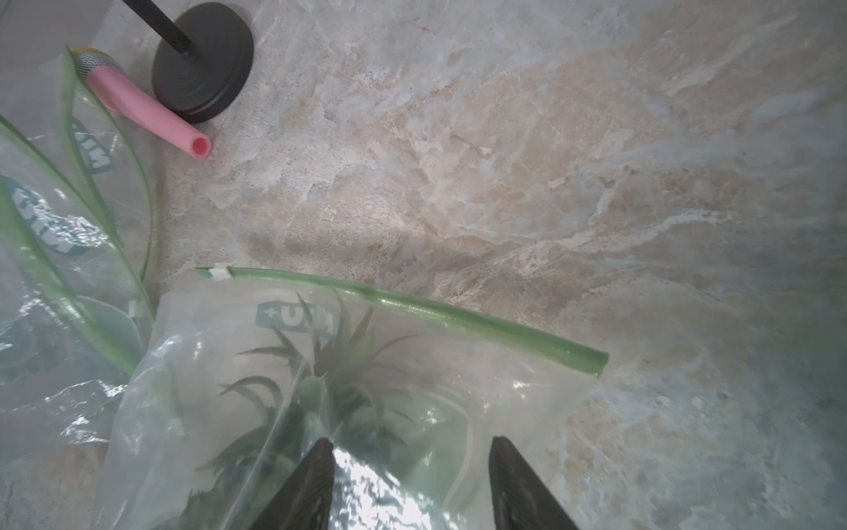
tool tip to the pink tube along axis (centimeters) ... 27.1
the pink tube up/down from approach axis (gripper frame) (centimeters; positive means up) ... +10.8
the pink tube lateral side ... left
